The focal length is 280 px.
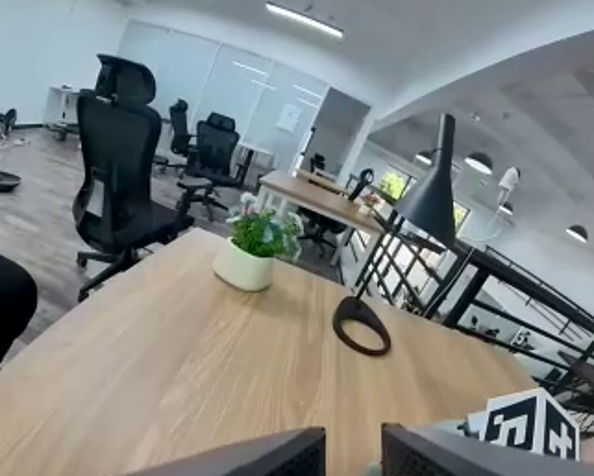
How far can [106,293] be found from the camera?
1.389ft

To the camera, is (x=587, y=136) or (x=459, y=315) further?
(x=587, y=136)

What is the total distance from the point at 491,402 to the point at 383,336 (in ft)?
1.388

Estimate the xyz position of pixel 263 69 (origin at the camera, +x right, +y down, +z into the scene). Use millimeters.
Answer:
(-679, -3069, 4906)

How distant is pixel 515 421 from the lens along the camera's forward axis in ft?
0.468

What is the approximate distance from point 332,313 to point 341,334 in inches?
3.39

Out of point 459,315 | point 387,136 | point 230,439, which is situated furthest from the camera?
point 387,136

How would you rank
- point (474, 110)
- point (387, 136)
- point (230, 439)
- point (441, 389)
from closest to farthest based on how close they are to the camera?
point (230, 439) < point (441, 389) < point (474, 110) < point (387, 136)

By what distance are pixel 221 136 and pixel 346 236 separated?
1922 millimetres

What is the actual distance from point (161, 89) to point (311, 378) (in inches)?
233.26

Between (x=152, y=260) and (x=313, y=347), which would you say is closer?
(x=313, y=347)

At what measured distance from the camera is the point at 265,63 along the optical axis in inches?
191.80

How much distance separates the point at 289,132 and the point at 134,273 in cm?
516.8

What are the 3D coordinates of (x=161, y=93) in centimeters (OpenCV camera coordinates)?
(-251.3, -266.7, 489.4)

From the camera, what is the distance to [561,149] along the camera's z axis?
3.276m

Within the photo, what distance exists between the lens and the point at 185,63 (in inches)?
189.37

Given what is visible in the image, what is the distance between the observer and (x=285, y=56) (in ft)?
15.785

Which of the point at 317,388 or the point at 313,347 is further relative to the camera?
the point at 313,347

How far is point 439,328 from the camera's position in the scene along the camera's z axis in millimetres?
767

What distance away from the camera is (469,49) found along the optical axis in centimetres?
209.9

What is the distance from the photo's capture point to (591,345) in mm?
1236

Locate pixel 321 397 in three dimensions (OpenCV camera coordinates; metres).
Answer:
(0.030, 0.238, 0.374)

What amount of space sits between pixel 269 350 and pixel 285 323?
9.7 cm
